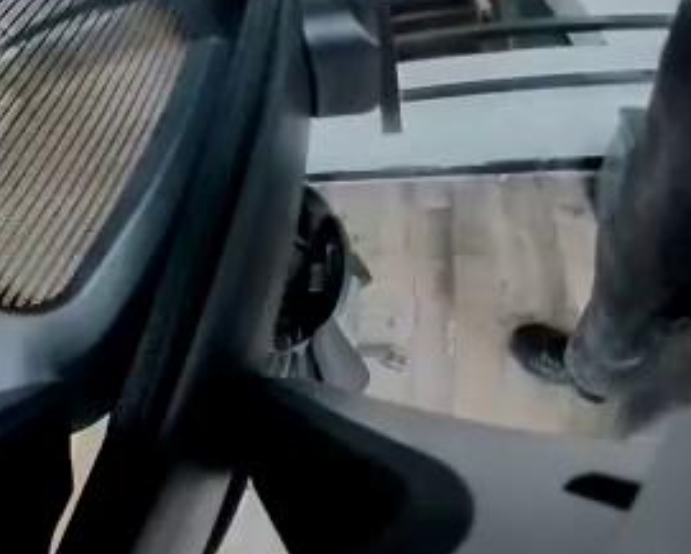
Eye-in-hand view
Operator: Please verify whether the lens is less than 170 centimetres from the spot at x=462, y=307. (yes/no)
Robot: yes
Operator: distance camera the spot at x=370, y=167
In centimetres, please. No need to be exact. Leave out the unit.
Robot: 125
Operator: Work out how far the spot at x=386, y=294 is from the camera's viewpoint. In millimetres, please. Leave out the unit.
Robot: 1121
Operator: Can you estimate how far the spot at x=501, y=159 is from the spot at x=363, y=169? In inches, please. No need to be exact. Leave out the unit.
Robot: 16
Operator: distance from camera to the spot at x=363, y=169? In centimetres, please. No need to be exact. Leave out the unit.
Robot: 125
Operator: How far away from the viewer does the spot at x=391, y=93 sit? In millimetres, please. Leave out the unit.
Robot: 1044
